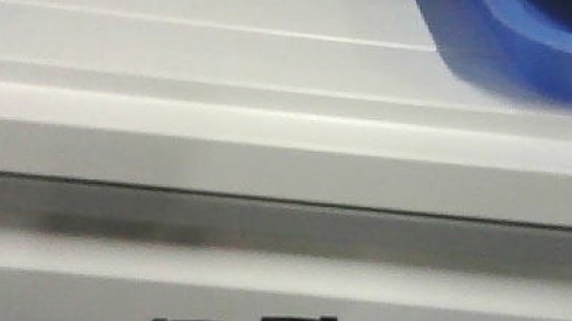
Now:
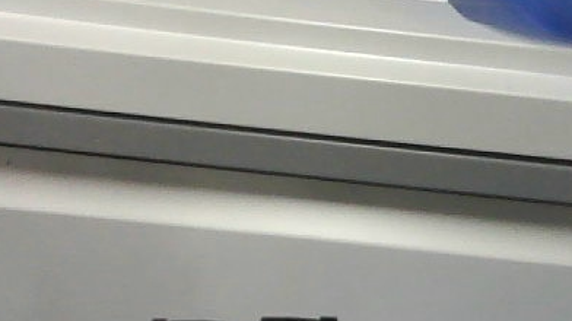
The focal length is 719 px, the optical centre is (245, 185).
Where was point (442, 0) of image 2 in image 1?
[431, 49]
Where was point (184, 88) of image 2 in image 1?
[172, 160]
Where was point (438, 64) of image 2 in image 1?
[426, 134]
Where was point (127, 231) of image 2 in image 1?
[117, 289]
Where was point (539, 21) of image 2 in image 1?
[528, 80]
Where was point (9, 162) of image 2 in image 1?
out of view
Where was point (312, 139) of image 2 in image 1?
[301, 204]
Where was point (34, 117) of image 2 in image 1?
[22, 185]
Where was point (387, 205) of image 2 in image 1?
[374, 261]
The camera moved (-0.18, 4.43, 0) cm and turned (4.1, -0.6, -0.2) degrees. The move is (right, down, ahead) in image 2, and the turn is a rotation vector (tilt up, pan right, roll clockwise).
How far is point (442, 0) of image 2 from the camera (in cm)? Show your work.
Same point in image 1: (431, 49)
Lens distortion: small
Without the rotation = (431, 49) rotated by (-4.1, 0.6, 0.2) degrees = (437, 102)
Disparity in y = 102 − 0 = 102 px
Pixels from centre = 102 − 185 = -83 px
Depth = (focal length × move down − pixels from centre × move ahead) / disparity = (719 × 4.43 − (-83) × 0) / 102 = (3185.17 − 0) / 102 = 3185.17 / 102 = 31.2 cm
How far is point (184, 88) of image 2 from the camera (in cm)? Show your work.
Same point in image 1: (172, 160)
Lens distortion: small
Without the rotation = (172, 160) rotated by (-4.1, 0.6, 0.2) degrees = (180, 211)
Disparity in y = 211 − 88 = 123 px
Pixels from centre = 211 − 185 = 26 px
Depth = (focal length × move down − pixels from centre × move ahead) / disparity = (719 × 4.43 − 26 × 0) / 123 = (3185.17 − 0) / 123 = 3185.17 / 123 = 25.9 cm
